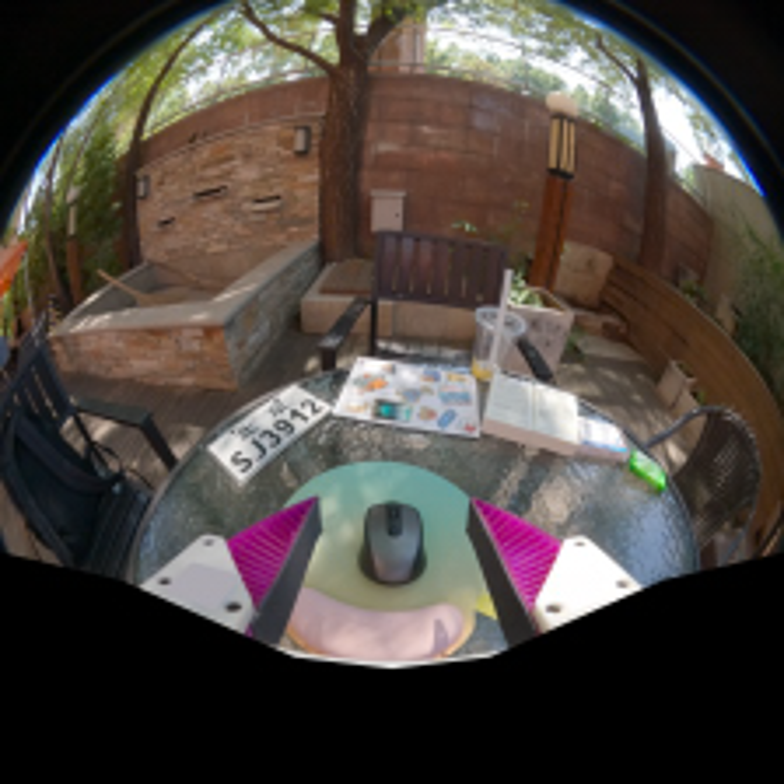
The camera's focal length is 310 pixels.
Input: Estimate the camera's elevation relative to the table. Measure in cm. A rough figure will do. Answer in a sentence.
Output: It's 30 centimeters up.
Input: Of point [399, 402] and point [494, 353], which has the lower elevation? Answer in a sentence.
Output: Point [399, 402] is lower.
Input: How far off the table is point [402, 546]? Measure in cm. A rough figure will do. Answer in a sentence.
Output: It's 4 centimeters up.
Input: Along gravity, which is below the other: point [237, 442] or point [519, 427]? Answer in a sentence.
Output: Point [237, 442] is lower.
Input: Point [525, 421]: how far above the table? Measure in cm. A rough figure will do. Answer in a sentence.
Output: Its height is 3 centimeters.
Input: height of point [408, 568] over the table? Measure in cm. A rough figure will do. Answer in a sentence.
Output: Its height is 3 centimeters.
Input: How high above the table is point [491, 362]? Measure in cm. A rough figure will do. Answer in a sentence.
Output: It's 4 centimeters up.
